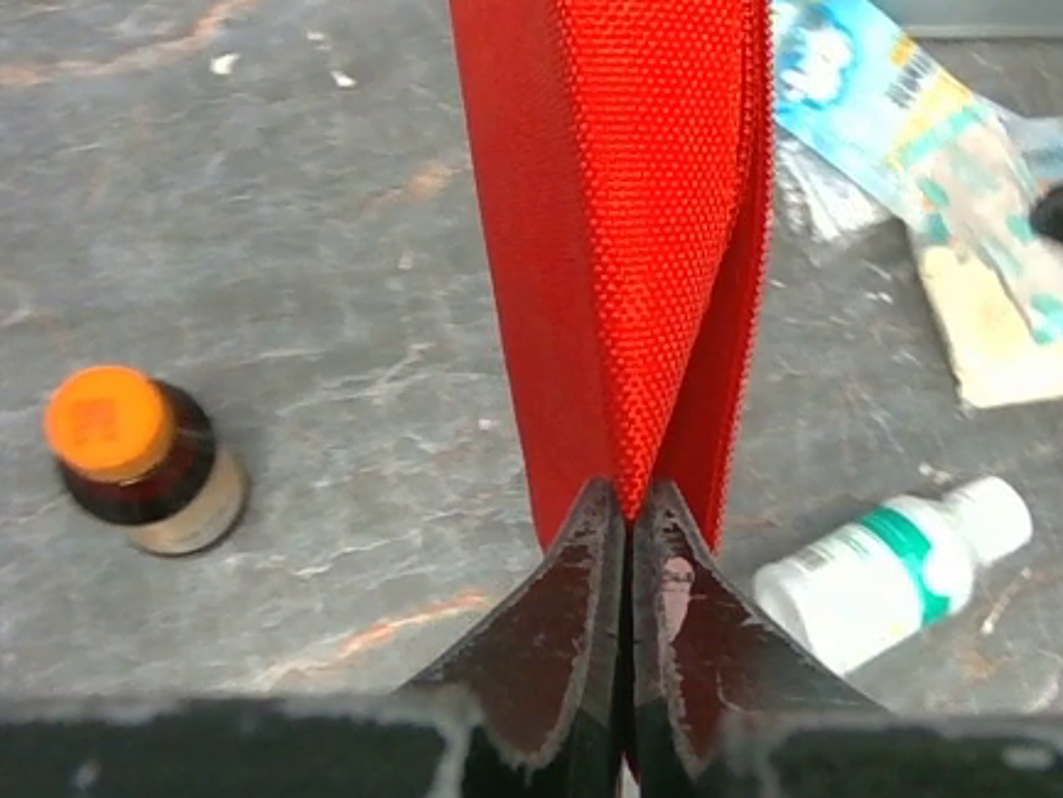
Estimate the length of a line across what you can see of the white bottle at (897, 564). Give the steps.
Actual size ≈ 4.2 cm
Edge pixels: (870, 513), (929, 624)
Apparent size = √((929 − 870)² + (624 − 513)²) = 126 px
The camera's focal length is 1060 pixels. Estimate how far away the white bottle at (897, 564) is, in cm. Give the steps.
Distance = focal length × actual size ÷ apparent size = 1060 × 4.2 ÷ 126 = 35.3 cm
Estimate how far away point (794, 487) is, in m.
0.41
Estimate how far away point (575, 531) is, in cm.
12.1
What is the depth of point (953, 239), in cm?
44.6
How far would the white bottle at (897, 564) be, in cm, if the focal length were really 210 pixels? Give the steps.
Distance = focal length × actual size ÷ apparent size = 210 × 4.2 ÷ 126 = 7.0 cm
